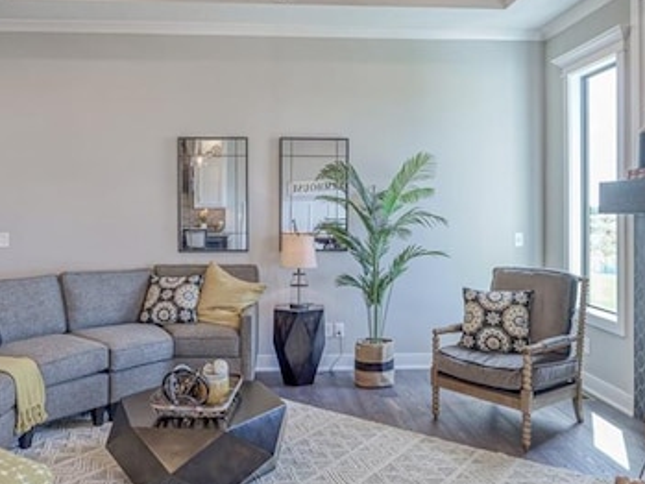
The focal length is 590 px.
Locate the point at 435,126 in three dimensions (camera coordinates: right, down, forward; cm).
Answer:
(100, -104, 527)

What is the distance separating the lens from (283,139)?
512 centimetres

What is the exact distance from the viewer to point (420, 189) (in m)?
5.11

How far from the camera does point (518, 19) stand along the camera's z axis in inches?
194

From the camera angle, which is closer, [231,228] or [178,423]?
[178,423]

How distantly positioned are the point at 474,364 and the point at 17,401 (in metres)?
2.70

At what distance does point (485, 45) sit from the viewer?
209 inches

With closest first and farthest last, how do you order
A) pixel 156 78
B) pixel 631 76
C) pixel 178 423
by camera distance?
pixel 178 423
pixel 631 76
pixel 156 78

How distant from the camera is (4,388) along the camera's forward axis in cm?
315

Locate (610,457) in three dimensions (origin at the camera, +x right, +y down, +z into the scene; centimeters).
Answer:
(162, 120, 348)

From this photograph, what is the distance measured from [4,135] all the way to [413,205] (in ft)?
11.8

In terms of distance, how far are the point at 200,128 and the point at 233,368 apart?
2.10m

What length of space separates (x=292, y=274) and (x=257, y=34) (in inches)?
83.7

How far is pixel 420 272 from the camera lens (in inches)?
209

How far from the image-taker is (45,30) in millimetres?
4836

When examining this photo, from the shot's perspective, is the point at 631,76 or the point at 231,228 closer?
the point at 631,76

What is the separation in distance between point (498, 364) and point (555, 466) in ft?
2.07

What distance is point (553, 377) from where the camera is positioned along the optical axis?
3.74 meters

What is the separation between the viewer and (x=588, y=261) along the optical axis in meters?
4.84

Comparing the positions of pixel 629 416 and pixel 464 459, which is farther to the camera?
pixel 629 416

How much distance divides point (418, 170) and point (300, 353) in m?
1.89

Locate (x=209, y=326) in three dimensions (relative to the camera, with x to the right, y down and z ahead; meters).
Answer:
(-0.84, 0.62, 4.39)

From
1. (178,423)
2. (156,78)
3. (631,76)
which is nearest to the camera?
(178,423)
